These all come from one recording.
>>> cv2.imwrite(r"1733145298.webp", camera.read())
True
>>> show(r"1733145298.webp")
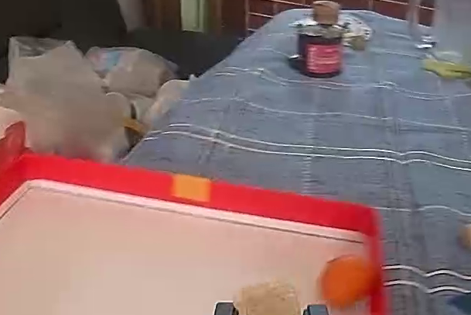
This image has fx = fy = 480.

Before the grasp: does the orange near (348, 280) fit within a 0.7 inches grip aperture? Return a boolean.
False
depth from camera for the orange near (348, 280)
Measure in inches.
10.0
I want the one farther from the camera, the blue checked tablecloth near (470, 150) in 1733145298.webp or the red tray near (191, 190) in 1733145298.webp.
blue checked tablecloth
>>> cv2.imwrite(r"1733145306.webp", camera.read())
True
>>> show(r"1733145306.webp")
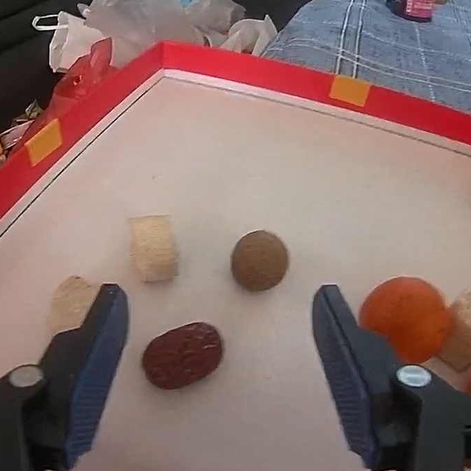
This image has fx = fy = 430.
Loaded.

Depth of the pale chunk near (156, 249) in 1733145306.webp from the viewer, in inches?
6.2
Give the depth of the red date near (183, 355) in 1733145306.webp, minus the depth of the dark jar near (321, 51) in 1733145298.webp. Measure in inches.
-16.7
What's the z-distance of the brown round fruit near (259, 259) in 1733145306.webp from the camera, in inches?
6.2
